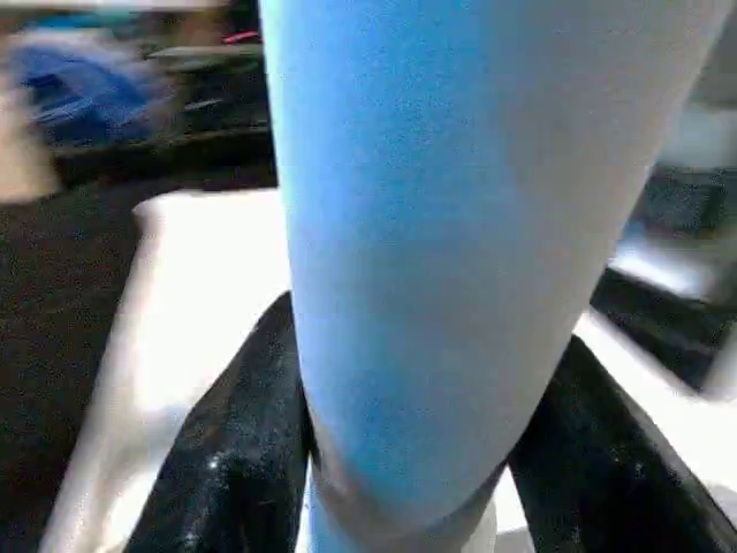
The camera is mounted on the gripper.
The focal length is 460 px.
Question: ok so the leg at 437,230 and pixel 337,504, which one is further away from the camera in this shot
A: the leg at 437,230
B: pixel 337,504
Answer: B

Question: Can you estimate how far pixel 508,266 is from pixel 336,445?
A: 4cm
B: 2cm
C: 8cm
Answer: A

Question: Of pixel 317,483 and pixel 323,286, which sits deeper in the scene?
A: pixel 323,286
B: pixel 317,483
Answer: B

Question: What distance is there between the leg at 437,230 and pixel 337,504?
A: 6cm
B: 12cm
Answer: A

